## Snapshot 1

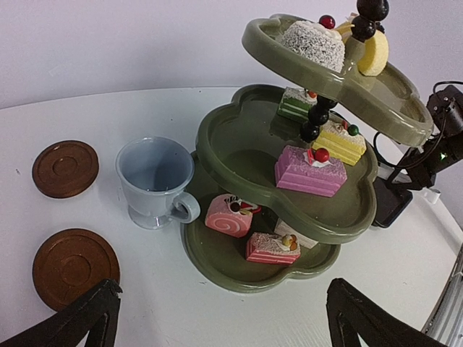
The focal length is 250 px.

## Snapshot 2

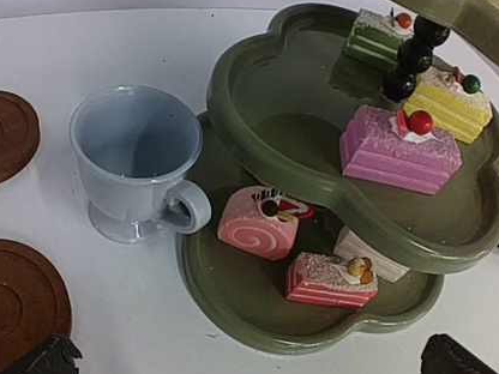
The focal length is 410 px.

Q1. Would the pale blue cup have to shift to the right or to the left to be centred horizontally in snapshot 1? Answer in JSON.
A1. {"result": "right"}

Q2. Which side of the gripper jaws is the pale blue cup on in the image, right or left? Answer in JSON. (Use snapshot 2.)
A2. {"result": "left"}

